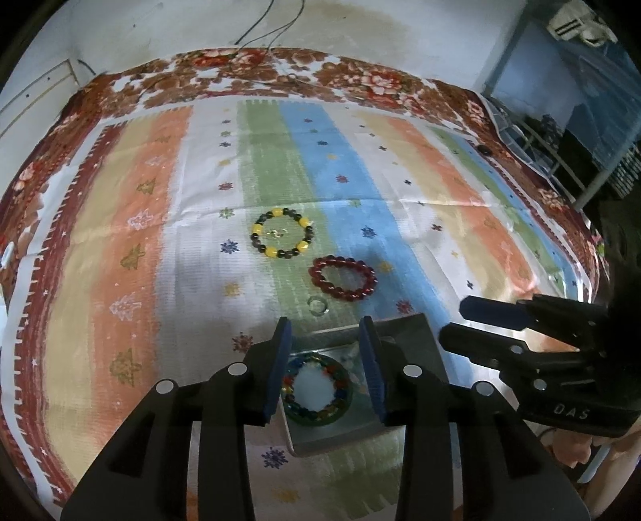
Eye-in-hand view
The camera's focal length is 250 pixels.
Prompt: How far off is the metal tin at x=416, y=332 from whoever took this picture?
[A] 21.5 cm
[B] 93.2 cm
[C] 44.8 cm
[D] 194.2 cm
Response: A

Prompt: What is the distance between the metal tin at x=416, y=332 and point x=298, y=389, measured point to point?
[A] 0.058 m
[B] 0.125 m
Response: B

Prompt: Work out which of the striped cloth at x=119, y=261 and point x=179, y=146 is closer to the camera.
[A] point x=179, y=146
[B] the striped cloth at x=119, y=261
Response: B

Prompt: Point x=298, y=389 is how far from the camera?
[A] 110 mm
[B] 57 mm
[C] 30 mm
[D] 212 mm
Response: D

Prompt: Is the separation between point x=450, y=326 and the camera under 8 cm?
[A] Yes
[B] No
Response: B

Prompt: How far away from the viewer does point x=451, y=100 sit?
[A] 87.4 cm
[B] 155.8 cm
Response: A

